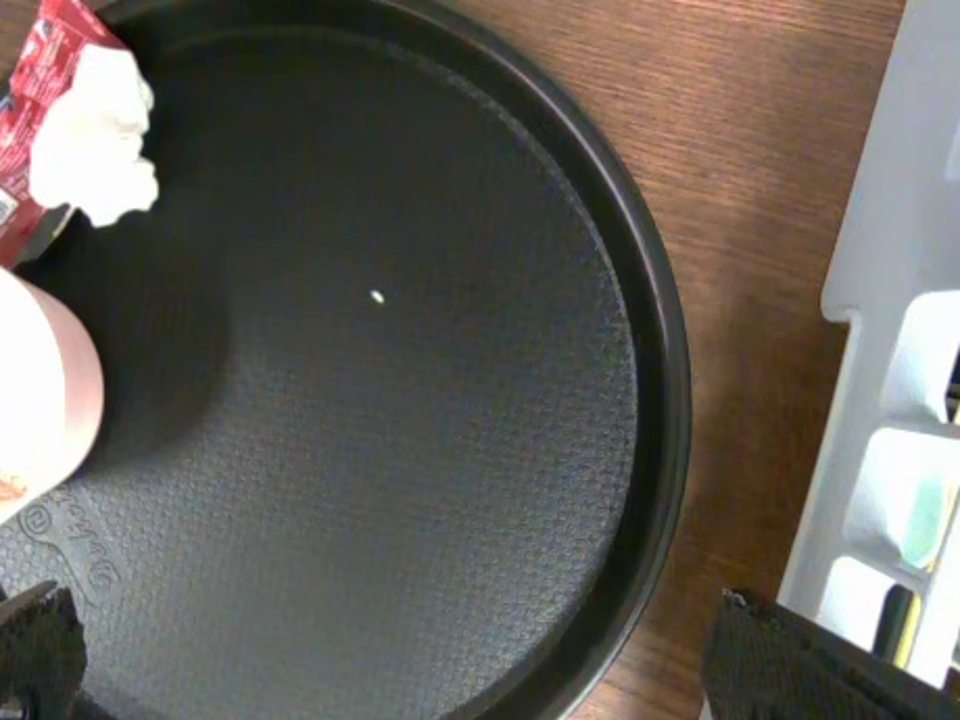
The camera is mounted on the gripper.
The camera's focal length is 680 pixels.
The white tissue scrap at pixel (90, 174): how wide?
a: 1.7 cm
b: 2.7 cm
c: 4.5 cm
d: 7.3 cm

c

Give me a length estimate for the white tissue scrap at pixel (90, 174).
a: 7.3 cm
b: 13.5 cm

a

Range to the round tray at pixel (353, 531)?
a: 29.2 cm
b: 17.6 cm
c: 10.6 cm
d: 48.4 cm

a

